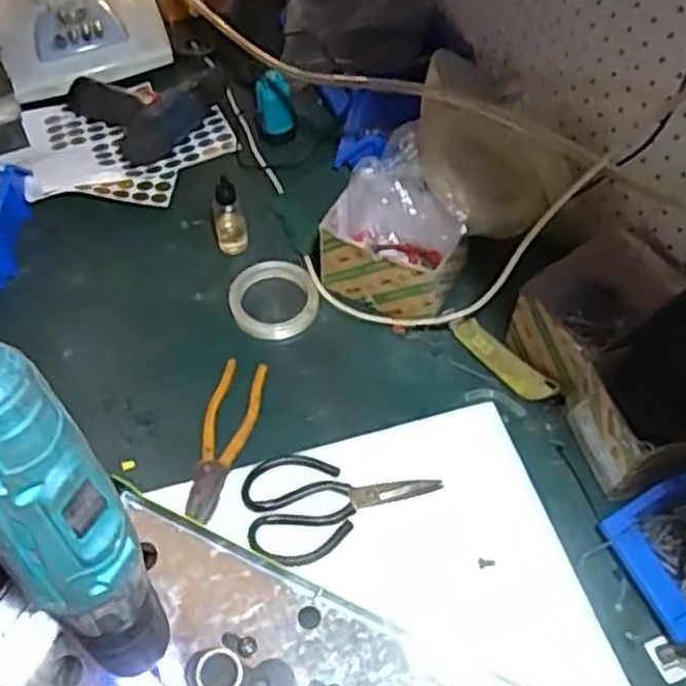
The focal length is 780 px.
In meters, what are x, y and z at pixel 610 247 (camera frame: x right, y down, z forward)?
(0.274, -0.098, 0.832)

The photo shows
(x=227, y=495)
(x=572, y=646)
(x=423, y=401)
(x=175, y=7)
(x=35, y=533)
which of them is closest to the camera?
(x=35, y=533)

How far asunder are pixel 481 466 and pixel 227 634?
38.4 centimetres

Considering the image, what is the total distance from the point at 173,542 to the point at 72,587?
179 millimetres

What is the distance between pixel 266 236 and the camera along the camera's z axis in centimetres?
95.2

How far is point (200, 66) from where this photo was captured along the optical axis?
1.097 m

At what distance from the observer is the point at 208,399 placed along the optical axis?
799mm

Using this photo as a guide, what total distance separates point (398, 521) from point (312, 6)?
2.292 feet

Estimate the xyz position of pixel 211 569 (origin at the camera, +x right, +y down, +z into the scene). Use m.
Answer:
(-0.081, 0.139, 0.466)

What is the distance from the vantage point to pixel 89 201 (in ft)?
3.146

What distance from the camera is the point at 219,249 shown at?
3.058 ft

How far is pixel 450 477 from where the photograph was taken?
75.6 centimetres

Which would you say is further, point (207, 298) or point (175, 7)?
point (175, 7)

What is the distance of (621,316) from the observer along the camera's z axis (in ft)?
2.903

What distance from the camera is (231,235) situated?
92.1 centimetres

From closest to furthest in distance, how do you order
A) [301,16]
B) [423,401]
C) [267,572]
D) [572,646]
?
1. [267,572]
2. [572,646]
3. [423,401]
4. [301,16]

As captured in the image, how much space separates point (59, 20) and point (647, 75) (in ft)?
2.534

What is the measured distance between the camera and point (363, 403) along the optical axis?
809 millimetres

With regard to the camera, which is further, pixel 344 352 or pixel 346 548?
pixel 344 352

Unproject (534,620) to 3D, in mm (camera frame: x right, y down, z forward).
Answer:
(163, 240, 681)

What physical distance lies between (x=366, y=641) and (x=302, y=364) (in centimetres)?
43.1

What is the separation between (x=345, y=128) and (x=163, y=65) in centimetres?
29.9

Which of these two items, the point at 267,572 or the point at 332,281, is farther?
the point at 332,281
